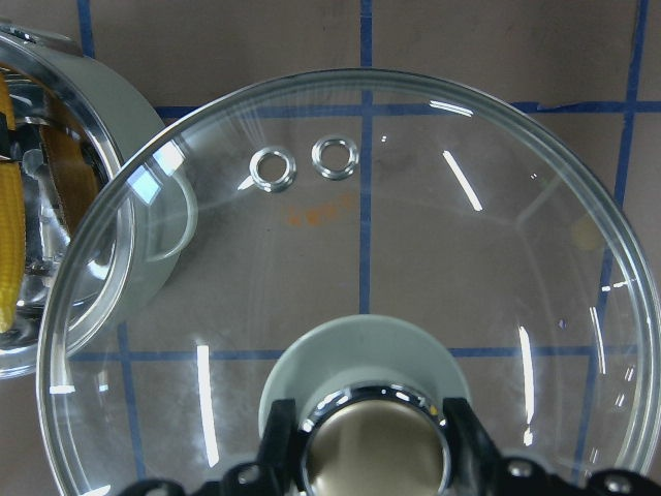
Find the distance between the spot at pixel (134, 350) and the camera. 42.7 cm
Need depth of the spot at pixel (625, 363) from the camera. 19.2 cm
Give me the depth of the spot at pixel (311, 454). 13.0 cm
